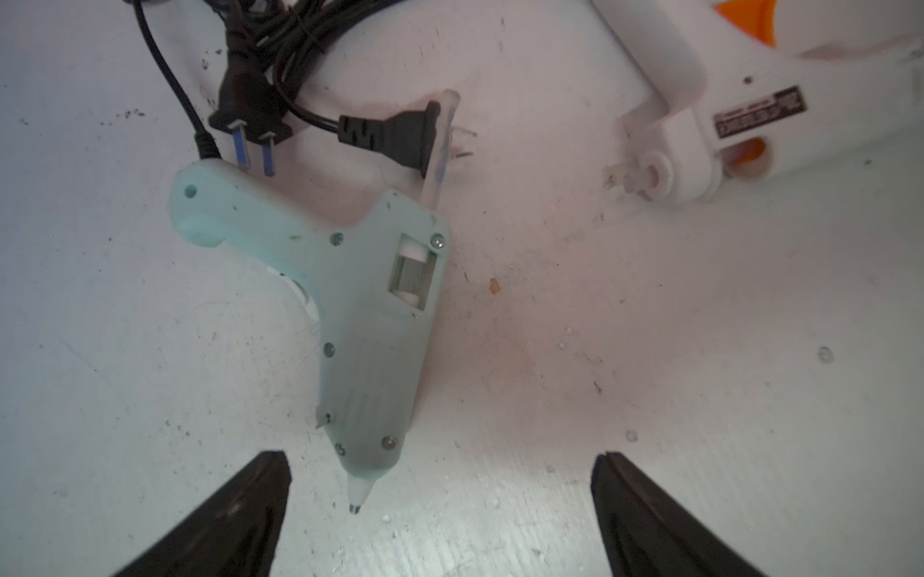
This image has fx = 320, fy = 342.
Q1. Would the white glue gun at column 765, row 111 have to shift left in the image to move horizontally toward the small mint glue gun at column 367, row 271?
A1. yes

Q2. Imagine looking back at the camera from the far side of the scene. Would the small mint glue gun at column 367, row 271 be on your right or left compared to the white glue gun at column 765, row 111?
A2. right

